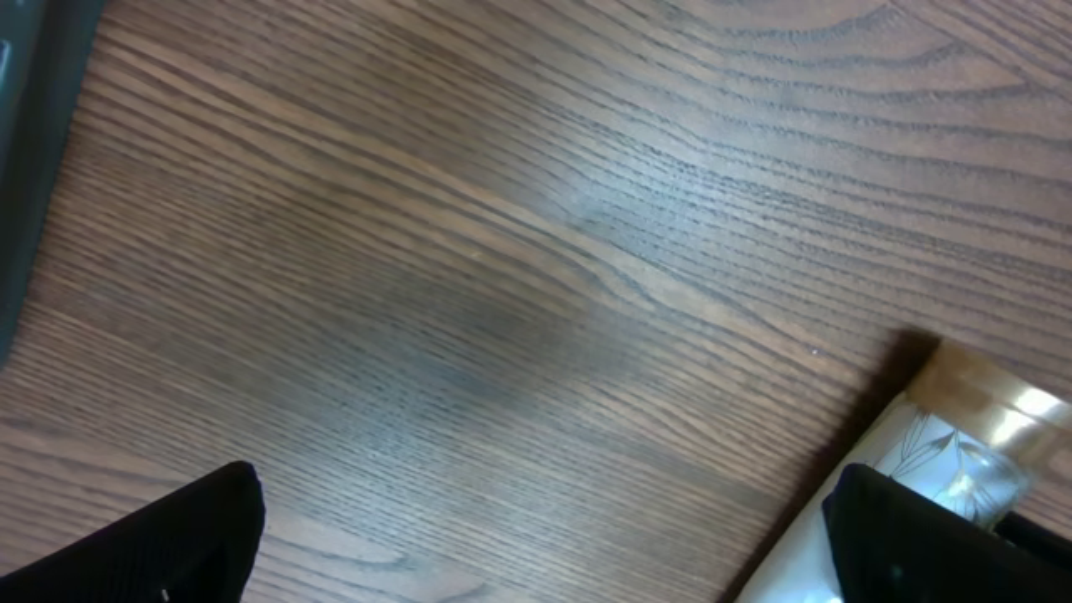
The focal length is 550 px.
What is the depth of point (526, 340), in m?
0.222
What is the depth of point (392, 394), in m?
0.225
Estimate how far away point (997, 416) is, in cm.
19.3
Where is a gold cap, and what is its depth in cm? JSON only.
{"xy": [989, 402], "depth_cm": 19.5}
